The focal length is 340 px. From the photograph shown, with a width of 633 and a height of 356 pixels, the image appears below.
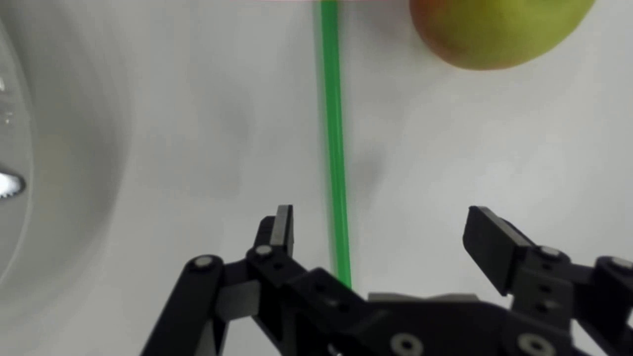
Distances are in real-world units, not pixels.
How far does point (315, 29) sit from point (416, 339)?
14.9 centimetres

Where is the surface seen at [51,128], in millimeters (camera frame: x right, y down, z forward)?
(-131, -25, 171)

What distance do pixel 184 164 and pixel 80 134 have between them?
0.053 metres

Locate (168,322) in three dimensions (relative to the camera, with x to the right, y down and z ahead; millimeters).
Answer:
(-35, 35, 82)

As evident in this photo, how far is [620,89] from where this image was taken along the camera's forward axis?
0.194 meters

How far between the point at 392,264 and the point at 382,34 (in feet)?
0.435

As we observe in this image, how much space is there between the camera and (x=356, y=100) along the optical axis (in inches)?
7.14

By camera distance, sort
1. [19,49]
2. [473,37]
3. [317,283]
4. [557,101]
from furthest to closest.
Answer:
[557,101], [19,49], [473,37], [317,283]

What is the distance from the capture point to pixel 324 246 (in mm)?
202

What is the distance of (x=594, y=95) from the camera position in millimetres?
194

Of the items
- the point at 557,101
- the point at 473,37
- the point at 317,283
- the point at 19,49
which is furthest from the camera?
the point at 557,101

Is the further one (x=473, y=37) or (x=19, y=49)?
(x=19, y=49)

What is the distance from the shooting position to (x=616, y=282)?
0.100m

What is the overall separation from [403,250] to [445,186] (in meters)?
0.047

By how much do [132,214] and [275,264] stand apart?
0.386 feet

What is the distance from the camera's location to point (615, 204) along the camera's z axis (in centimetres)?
21.4

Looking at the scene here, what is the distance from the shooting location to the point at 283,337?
0.335 feet

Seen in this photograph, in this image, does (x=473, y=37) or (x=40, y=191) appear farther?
(x=40, y=191)

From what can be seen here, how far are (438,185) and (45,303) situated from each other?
23.7 centimetres

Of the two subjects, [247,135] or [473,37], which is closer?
[473,37]

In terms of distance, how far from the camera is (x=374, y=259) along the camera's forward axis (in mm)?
207

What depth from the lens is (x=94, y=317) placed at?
200 mm

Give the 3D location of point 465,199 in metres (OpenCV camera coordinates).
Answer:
(0.092, 0.013, 0.203)
